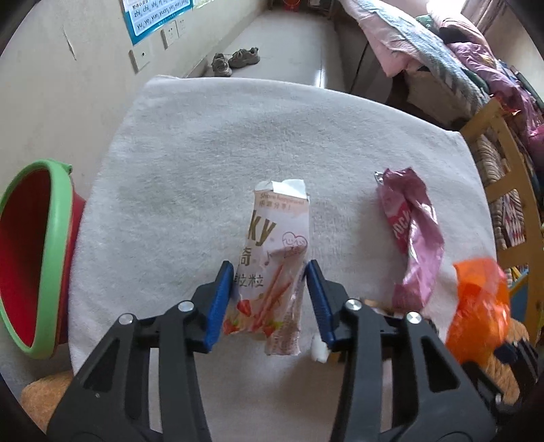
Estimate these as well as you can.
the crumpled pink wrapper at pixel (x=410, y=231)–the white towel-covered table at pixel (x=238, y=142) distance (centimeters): 17
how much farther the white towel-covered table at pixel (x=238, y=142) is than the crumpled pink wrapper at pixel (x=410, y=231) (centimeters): 4
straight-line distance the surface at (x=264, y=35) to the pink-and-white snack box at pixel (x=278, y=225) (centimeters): 156
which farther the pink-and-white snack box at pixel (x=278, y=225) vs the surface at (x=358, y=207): surface at (x=358, y=207)
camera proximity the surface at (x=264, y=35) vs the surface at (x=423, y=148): surface at (x=423, y=148)
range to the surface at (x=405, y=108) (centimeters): 43
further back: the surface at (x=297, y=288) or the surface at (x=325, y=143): surface at (x=325, y=143)
